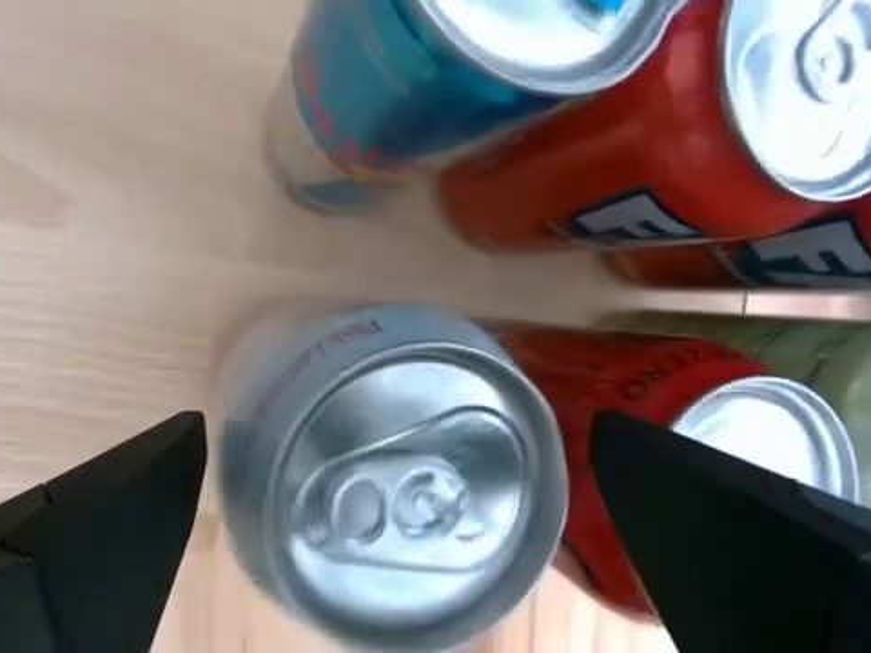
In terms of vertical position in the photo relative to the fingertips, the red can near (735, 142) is further up.
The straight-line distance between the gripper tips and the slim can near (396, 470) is 0.4 inches.
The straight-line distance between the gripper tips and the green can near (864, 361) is 4.6 inches.
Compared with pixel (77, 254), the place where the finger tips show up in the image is lower.
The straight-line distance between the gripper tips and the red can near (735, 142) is 3.3 inches.
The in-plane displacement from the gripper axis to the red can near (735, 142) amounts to 2.5 inches to the right and 2.0 inches up.
